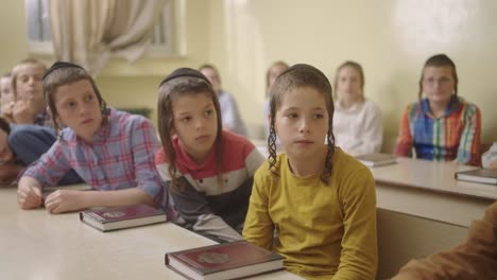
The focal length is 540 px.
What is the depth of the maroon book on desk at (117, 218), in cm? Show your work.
Endpoints: (80, 220), (166, 214)
Physical size ≈ 27.1 cm
Size in the image = √((166 − 80)² + (220 − 214)²) = 86 px
Depth = focal length × physical size ÷ size in the image = 540 × 27.1 ÷ 86 = 170.2 cm
